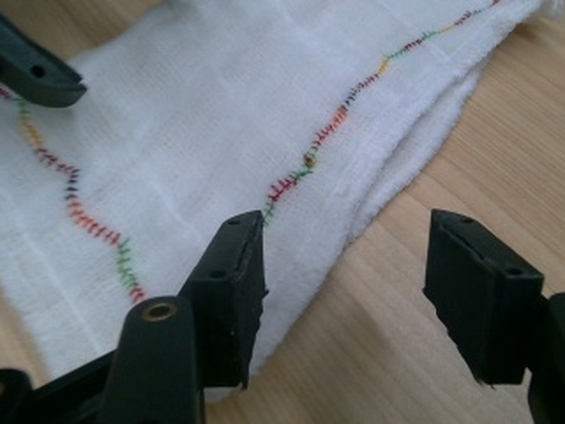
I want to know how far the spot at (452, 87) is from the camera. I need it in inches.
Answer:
About 6.8 inches
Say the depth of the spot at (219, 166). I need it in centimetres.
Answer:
About 14.4 centimetres
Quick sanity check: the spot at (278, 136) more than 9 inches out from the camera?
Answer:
No
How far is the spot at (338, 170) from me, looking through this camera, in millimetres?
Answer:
About 143 millimetres
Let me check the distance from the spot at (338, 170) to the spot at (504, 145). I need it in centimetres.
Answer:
About 8.1 centimetres
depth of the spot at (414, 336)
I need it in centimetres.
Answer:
About 12.2 centimetres
